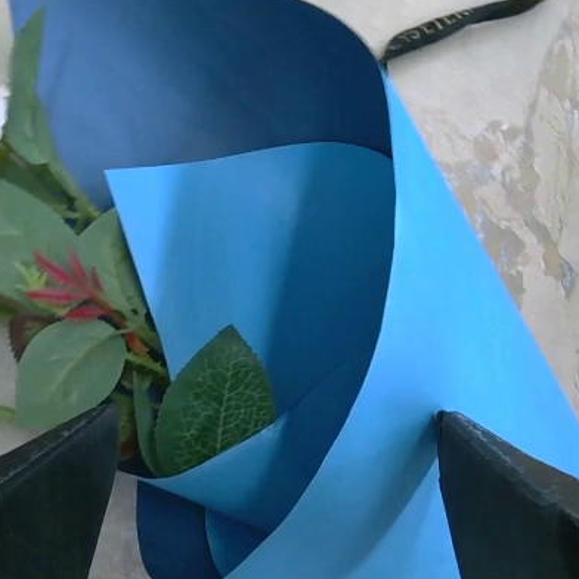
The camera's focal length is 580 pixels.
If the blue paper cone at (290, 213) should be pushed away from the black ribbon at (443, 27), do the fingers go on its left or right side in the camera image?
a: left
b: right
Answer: b
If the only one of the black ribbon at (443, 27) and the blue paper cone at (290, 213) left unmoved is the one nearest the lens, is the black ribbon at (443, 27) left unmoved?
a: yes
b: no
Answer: b
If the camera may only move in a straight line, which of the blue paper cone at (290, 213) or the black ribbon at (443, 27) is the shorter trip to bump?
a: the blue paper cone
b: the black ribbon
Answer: a
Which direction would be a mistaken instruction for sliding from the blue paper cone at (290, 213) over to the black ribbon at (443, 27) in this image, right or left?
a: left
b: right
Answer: a
